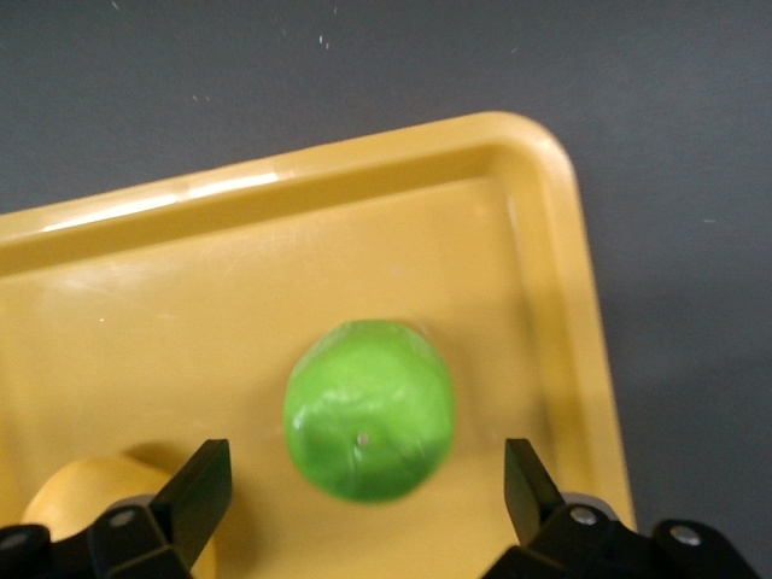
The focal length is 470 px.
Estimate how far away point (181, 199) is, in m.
0.208
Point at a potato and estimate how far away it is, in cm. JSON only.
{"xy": [86, 502], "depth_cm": 20.2}
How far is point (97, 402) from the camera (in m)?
0.250
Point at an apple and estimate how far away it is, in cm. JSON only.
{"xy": [369, 411], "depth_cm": 17.8}
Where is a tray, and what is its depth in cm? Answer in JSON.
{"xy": [362, 181], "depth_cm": 22.0}
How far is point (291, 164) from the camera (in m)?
0.207
